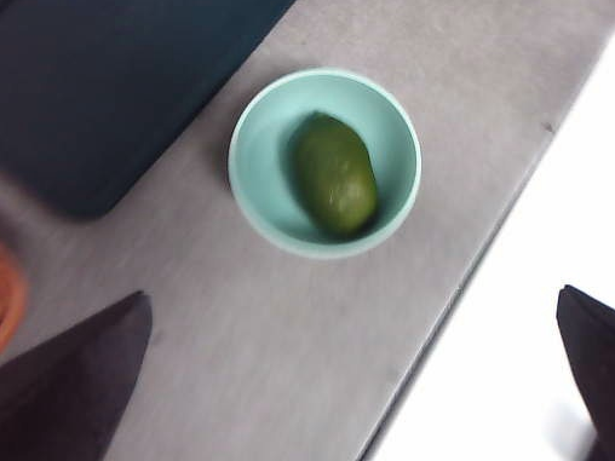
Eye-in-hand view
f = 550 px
Question: How far must I push the gripper forward so the fingertips line up with the bowl near (x=391, y=171)?
a: 0.060 meters
b: 0.030 meters
c: 0.120 meters
d: 0.240 meters
Answer: d

Question: Give the horizontal offset in the image from the fingertips to the bowl near (x=391, y=171).
a: left 0.022 meters
b: right 0.022 meters
Answer: b

